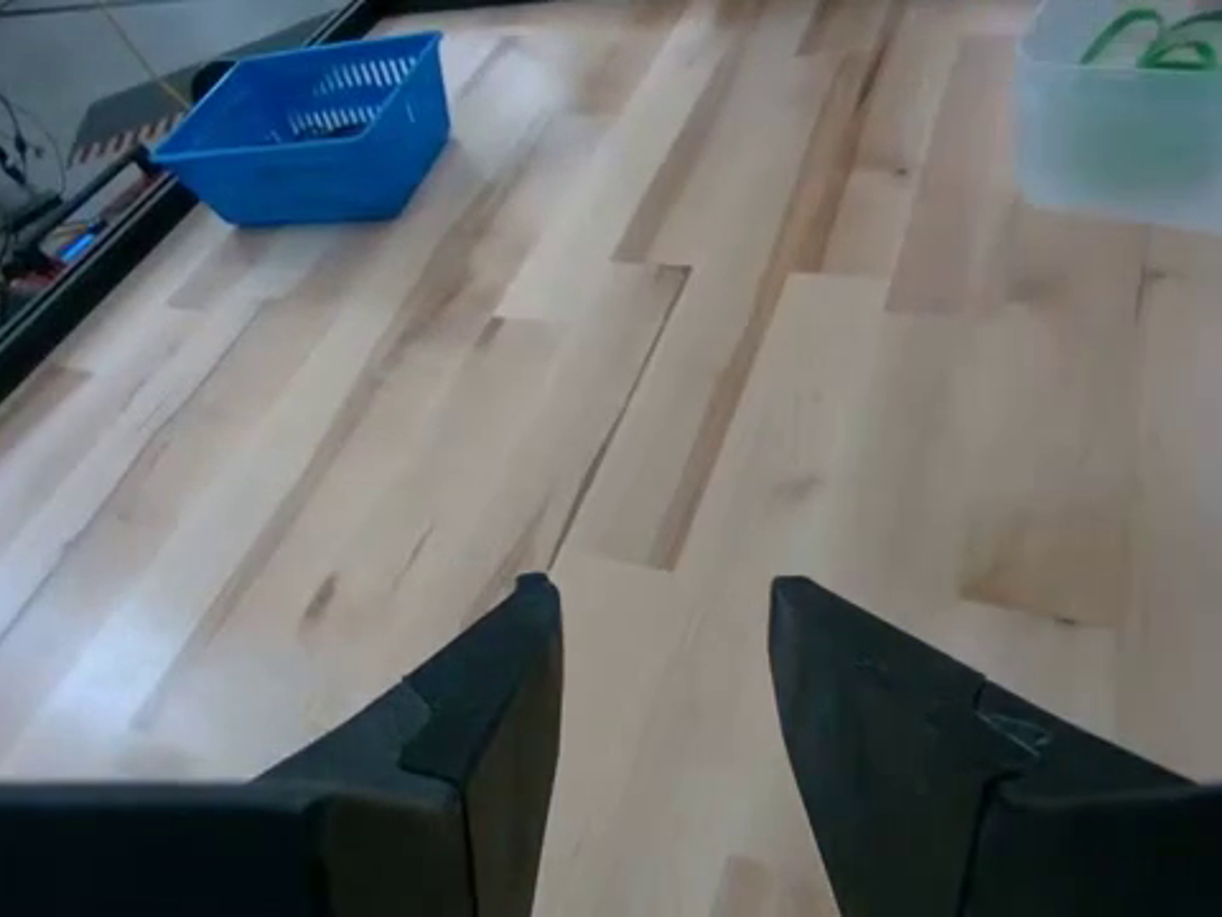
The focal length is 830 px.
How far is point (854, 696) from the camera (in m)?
0.078
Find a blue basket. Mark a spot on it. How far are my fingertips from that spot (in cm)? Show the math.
Where the fingertips would meet: pixel (669, 610), depth ≈ 11.0 cm
Blue basket: pixel (276, 166), depth ≈ 44.6 cm
Ahead = object depth - fingertip depth = 44.6 - 11.0 = 33.6 cm
Right of the fingertips ≈ -18.2 cm
Down from the fingertips ≈ -18.2 cm
Straight-line distance = √(ahead² + right² + down²) = √(33.6² + (-18.2)² + (-18.2)²) = 42.3 cm
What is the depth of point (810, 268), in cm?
35.6
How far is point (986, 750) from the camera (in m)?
0.062
